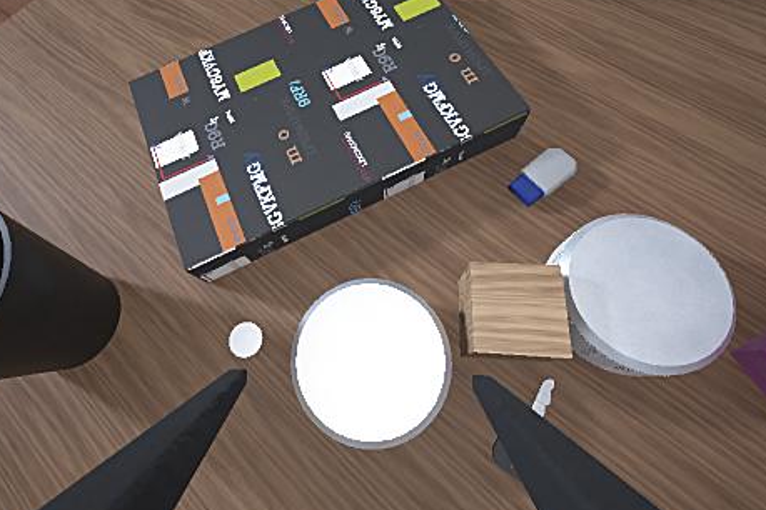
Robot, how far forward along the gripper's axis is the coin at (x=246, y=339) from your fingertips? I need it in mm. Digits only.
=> 105
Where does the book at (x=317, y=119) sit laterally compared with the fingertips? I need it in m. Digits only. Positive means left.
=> 0.029
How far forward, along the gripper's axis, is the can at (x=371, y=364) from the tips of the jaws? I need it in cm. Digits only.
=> 6.2
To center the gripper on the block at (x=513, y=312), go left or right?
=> right
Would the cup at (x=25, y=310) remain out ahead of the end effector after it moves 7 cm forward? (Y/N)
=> N
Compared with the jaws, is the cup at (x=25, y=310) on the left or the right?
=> left
